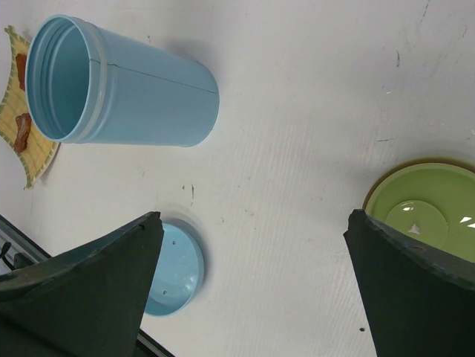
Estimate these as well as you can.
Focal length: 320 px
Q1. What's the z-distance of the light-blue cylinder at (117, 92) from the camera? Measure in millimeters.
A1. Approximately 258 millimeters.

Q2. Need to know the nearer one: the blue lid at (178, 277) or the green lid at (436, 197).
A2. The green lid is nearer the lens.

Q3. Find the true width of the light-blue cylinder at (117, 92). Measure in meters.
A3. 0.096 meters, roughly.

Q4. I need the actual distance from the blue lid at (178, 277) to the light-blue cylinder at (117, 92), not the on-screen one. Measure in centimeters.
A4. Looks like 24.4 centimeters.

